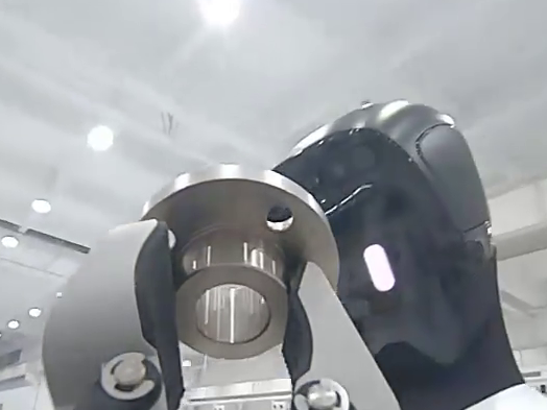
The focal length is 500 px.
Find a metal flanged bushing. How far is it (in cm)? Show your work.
Pixel: (243, 230)
Edge pixels: (220, 166), (274, 346)
Size in pixels = √((274 − 220)² + (346 − 166)²) = 188 px
True size ≈ 4.9 cm
Depth = focal length × true size / size in pixels = 500 × 4.9 / 188 = 13.0 cm
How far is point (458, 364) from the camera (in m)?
0.392
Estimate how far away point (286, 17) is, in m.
3.268
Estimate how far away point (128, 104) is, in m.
4.047
